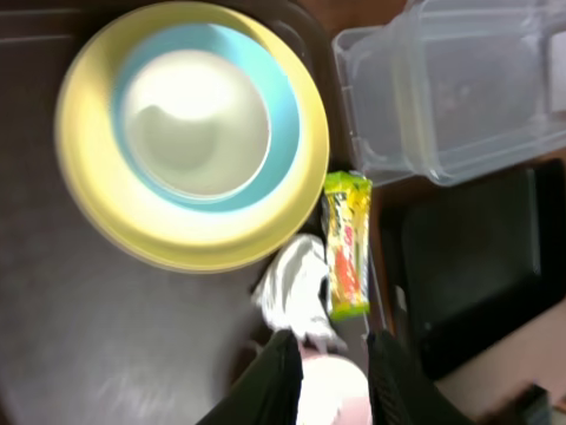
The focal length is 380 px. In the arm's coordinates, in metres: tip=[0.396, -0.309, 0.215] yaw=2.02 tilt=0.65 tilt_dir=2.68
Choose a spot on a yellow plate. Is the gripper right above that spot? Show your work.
Yellow plate: pixel (185, 240)
Where the gripper would land: (174, 237)
Error right in the picture ~ 0.008 m
Error up in the picture ~ -0.002 m
Picture right, in the arm's axes = (cos(yaw), sin(yaw)) = (cos(2.02), sin(2.02)) = (-0.434, 0.901)
Picture up, in the arm's axes = (-sin(yaw), cos(yaw)) = (-0.901, -0.434)
Move = error right * picture right + error up * picture up = 0.008 * (-0.434, 0.901) + (-0.002) * (-0.901, -0.434) = (-0.002, 0.008) m
Goal = tip + move = (0.396, -0.309) + (-0.002, 0.008) = (0.394, -0.301) m
Distance to move = sqrt((-0.002)**2 + 0.008**2) = 0.008 m
Lined up (within 0.02 m)? 0.008 < 0.02, so yes
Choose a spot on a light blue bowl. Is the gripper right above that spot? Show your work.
Light blue bowl: pixel (214, 39)
Where the gripper would land: (174, 237)
Error right in the picture ~ 0.026 m
Error up in the picture ~ 0.141 m
Picture right, in the arm's axes = (cos(yaw), sin(yaw)) = (cos(2.02), sin(2.02)) = (-0.434, 0.901)
Picture up, in the arm's axes = (-sin(yaw), cos(yaw)) = (-0.901, -0.434)
Move = error right * picture right + error up * picture up = 0.026 * (-0.434, 0.901) + 0.141 * (-0.901, -0.434) = (-0.138, -0.038) m
Goal = tip + move = (0.396, -0.309) + (-0.138, -0.038) = (0.258, -0.347) m
Distance to move = sqrt((-0.138)**2 + (-0.038)**2) = 0.143 m
Lined up (within 0.02 m)? 0.143 >= 0.02, so no
